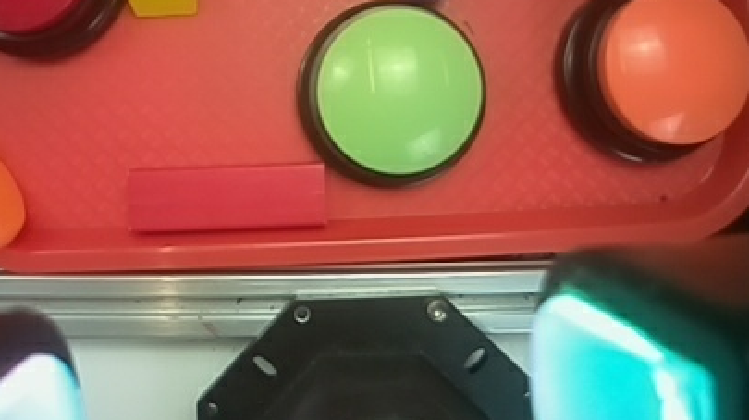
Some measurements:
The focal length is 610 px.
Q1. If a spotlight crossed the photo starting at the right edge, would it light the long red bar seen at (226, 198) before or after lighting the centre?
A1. after

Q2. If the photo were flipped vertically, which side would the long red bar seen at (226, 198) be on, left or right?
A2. left

